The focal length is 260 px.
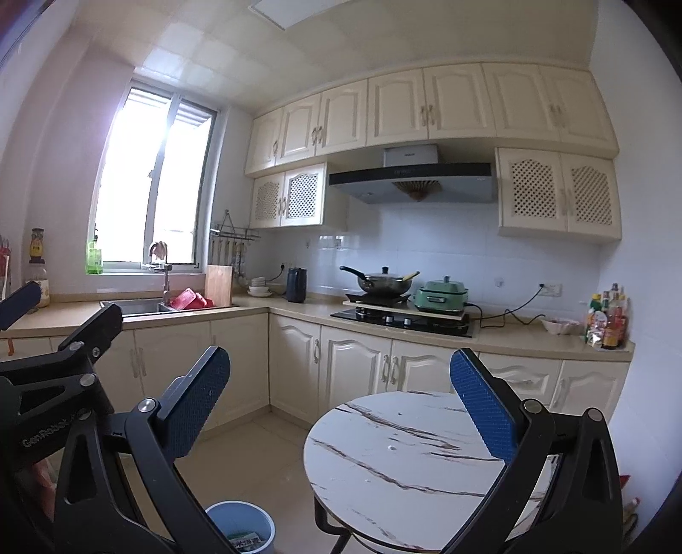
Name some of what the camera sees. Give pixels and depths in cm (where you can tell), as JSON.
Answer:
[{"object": "round marble-pattern table", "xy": [405, 460], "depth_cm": 42.4}, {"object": "L-shaped worktop", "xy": [512, 341], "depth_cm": 99.7}, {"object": "dark kettle", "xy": [296, 284], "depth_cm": 182.5}, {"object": "white bowl", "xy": [559, 326], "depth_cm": 104.9}, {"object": "blue bin", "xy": [241, 526]}]

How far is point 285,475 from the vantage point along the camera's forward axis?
1095 mm

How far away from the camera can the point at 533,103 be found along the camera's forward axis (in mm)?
915

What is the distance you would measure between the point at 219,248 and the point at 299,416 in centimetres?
136.2

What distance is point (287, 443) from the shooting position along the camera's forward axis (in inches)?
54.64

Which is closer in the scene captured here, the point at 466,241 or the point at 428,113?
the point at 428,113

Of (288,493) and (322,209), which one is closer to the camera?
(288,493)

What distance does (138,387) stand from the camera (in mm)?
871

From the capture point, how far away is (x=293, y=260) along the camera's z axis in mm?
2287

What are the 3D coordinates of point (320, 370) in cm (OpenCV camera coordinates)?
(-9.6, 54.8, 142.8)

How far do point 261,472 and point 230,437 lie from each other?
37.3 centimetres

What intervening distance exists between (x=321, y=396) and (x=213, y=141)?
84.40 inches

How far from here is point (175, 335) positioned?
106.0 centimetres

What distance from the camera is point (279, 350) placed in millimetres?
1589

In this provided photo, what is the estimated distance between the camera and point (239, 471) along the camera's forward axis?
105.7 cm

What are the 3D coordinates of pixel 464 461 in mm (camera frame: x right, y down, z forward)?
(264, 390, 397)

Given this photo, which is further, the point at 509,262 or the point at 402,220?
the point at 402,220

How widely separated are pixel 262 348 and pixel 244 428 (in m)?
0.594
